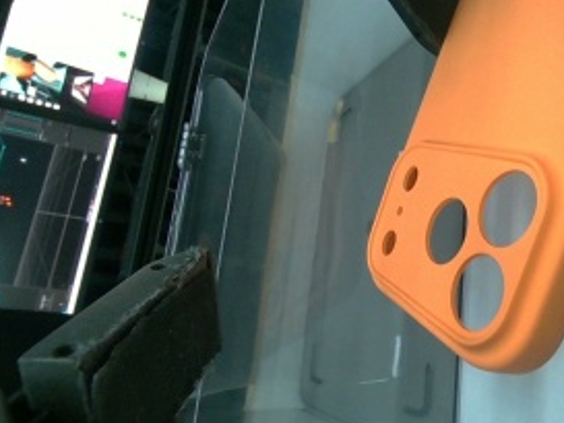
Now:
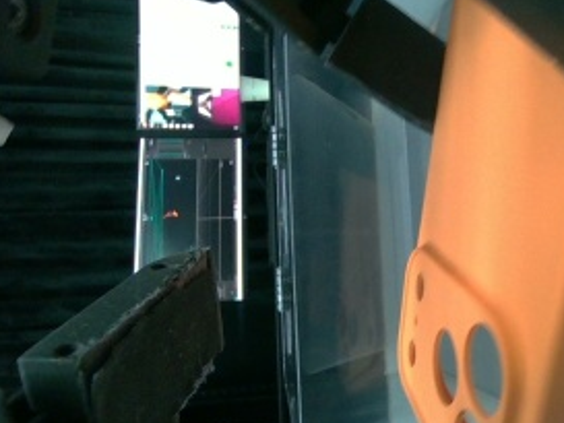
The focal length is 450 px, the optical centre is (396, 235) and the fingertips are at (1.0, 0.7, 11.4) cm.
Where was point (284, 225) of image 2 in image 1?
[174, 230]
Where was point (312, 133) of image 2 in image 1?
[226, 141]
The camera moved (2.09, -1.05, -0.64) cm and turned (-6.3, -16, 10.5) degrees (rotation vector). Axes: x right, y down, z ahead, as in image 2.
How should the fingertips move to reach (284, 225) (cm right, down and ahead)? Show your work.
In image 1: (174, 230)
Lens distortion: small
Without the rotation = (174, 230) rotated by (6.3, 16, -10.5) degrees = (312, 209)
Disparity in x = 312 - 284 = 28 px
Pixels from centre = 312 - 396 = -84 px
Depth = (focal length × move right - pixels from centre × move ahead) / disparity = (450 × 2.09 - (-84) × (-0.64)) / 28 = (940.5 - 53.76) / 28 = 886.74 / 28 = 31.7 cm
Right of the camera = (x - centre x) × depth / focal length = (284 - 396) × 31.7 / 450 = -7.9 cm
Down from the camera = (y - centre y) × depth / focal length = (225 - 235) × 31.7 / 450 = -0.7 cm
From the fingertips = (right, down, depth) - fingertips = (-7.9, -0.7, 31.7) - (1.0, 0.7, 11.4) = (-8.9, -1.4, 20.3) cm
If I closed now, would that point be between the fingertips? no
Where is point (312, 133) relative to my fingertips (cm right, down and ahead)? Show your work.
In image 1: (226, 141)
Lens distortion: small
Without the rotation = (226, 141) rotated by (6.3, 16, -10.5) degrees = (338, 117)
Disparity in x = 338 - 312 = 26 px
Pixels from centre = 338 - 396 = -58 px
Depth = (focal length × move right - pixels from centre × move ahead) / disparity = (450 × 2.09 - (-58) × (-0.64)) / 26 = (940.5 - 37.12) / 26 = 903.38 / 26 = 34.7 cm
Right of the camera = (x - centre x) × depth / focal length = (312 - 396) × 34.7 / 450 = -6.5 cm
Down from the camera = (y - centre y) × depth / focal length = (133 - 235) × 34.7 / 450 = -7.9 cm
From the fingertips = (right, down, depth) - fingertips = (-6.5, -7.9, 34.7) - (1.0, 0.7, 11.4) = (-7.5, -8.6, 23.3) cm
If I closed now, would that point be between the fingertips? no
